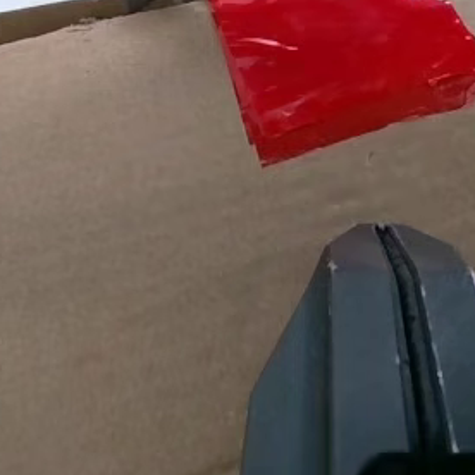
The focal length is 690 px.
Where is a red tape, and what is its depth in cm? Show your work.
Pixel: (345, 42)
Edges: (231, 74), (455, 11)
Apparent size = sqrt((455 - 231)^2 + (74 - 11)^2) = 233 px
True size ≈ 4.5 cm
Distance from the camera = focal length * true size / apparent size = 690 * 4.5 / 233 = 13.3 cm
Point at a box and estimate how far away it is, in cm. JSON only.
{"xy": [119, 260], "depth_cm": 10.3}
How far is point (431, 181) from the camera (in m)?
0.112
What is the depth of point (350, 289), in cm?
7.7
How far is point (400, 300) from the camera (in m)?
0.076
